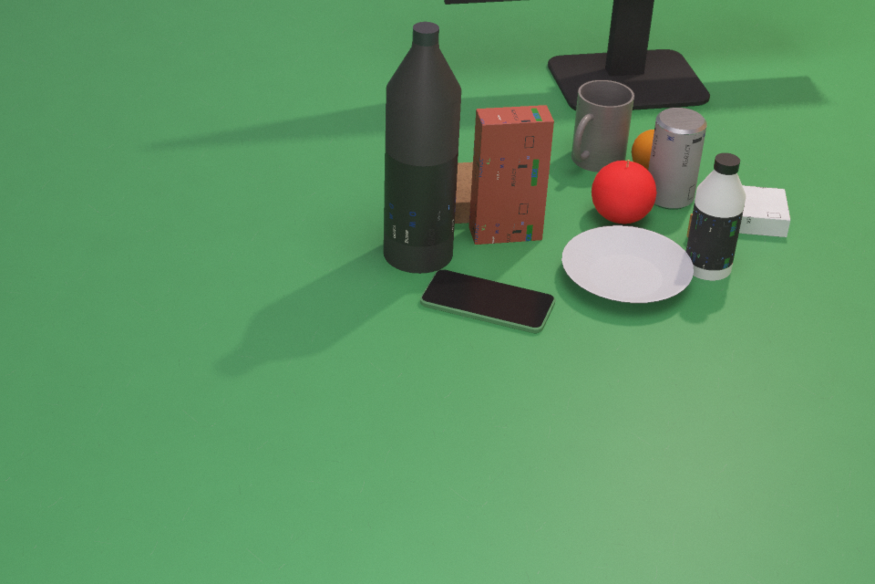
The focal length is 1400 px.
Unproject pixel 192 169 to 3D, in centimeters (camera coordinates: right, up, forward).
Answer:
(-33.3, 16.7, 190.2)

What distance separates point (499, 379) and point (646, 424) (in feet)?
0.567

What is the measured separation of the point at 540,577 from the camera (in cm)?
134.1

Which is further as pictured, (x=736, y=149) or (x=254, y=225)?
(x=736, y=149)

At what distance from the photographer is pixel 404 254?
1715 millimetres

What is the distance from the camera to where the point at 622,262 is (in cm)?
175.7

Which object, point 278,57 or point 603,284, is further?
point 278,57

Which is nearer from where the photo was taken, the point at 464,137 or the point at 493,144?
the point at 493,144

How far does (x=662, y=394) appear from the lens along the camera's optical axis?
156.2cm

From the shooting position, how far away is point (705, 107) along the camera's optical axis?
209.3cm

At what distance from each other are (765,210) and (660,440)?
456 mm

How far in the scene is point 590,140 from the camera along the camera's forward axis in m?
1.910

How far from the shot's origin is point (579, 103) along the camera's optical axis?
74.83 inches

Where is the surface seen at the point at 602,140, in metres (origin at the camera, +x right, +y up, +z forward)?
(0.225, 0.207, 1.903)

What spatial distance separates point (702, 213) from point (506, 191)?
0.793 feet

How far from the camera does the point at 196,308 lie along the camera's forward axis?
5.431 feet

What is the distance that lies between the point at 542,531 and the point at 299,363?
1.182ft
